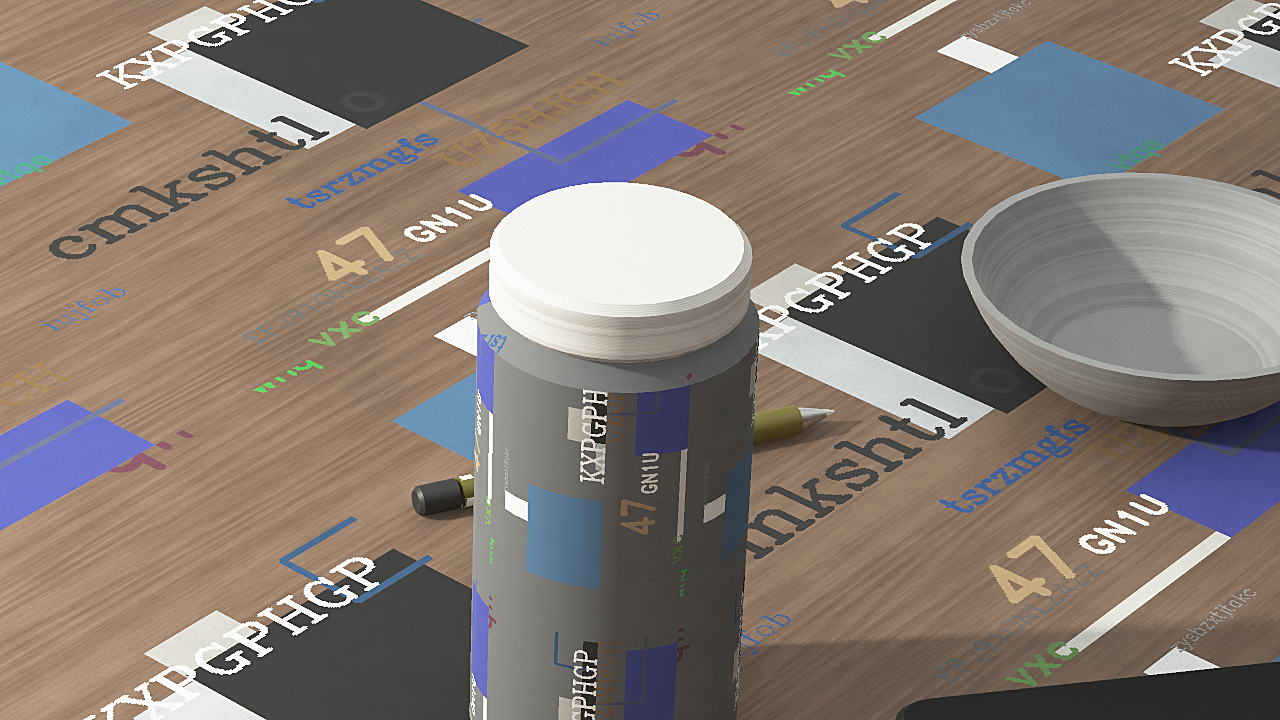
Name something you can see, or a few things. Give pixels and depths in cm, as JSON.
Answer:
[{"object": "bowl", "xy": [1136, 293], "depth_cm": 121.1}]

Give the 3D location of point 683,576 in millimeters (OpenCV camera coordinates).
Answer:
(10, 49, 978)

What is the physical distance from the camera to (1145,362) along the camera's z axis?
118.3 cm

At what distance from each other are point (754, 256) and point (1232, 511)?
6.95 inches

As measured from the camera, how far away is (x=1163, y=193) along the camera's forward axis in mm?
1214

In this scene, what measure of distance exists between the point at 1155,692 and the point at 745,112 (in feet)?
1.06

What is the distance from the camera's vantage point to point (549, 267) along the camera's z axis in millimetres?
953

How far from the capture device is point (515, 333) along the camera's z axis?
3.144ft

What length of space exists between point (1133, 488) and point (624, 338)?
0.24m

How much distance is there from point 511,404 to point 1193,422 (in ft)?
0.84

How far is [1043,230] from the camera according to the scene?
120.5cm

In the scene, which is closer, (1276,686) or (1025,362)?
(1276,686)

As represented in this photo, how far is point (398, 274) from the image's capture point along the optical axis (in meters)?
1.22

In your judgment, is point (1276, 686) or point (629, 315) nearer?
point (629, 315)

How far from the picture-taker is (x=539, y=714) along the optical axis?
3.272 ft

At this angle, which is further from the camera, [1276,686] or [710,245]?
[1276,686]

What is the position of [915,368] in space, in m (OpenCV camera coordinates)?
(0.076, 0.002, 1.184)

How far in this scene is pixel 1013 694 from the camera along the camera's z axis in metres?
1.04
